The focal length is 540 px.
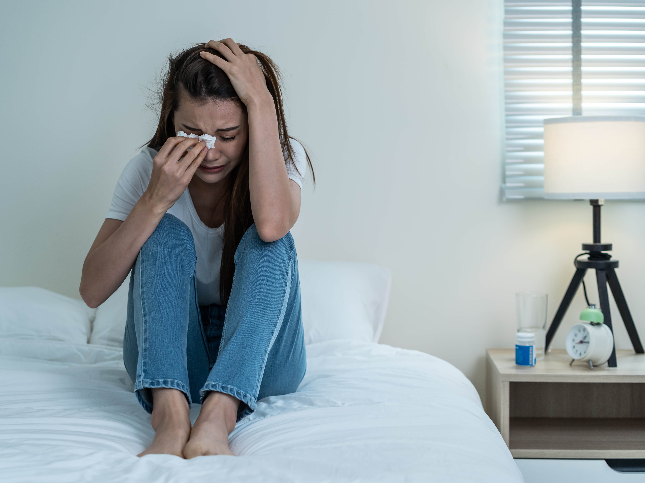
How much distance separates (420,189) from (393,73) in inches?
17.7

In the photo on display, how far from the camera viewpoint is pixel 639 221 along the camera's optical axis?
1958 millimetres

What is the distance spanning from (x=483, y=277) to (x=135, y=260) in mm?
1352

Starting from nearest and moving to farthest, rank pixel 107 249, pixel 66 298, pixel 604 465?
pixel 107 249 → pixel 604 465 → pixel 66 298

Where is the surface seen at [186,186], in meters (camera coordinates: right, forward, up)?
(-0.28, 1.12, 0.11)

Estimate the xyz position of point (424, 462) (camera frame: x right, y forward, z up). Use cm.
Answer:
(15, 78, -32)

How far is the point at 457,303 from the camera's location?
6.66 feet

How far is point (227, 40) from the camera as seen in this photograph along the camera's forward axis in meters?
1.26

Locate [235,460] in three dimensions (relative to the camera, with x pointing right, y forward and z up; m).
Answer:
(-0.12, 0.76, -0.31)

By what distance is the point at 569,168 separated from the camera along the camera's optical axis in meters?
1.70

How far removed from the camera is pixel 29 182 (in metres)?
2.11

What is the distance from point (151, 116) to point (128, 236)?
1.16 m

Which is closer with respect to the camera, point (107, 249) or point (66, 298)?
point (107, 249)

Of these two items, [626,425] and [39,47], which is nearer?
[626,425]

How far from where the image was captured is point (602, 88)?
195cm

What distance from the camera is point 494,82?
1.99m

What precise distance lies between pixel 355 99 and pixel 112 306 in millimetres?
1143

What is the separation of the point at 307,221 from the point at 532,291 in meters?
0.89

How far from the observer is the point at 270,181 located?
3.76 feet

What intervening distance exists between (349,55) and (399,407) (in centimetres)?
142

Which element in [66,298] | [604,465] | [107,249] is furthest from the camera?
[66,298]

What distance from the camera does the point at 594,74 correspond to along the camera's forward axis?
6.38 feet

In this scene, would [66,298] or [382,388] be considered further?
[66,298]
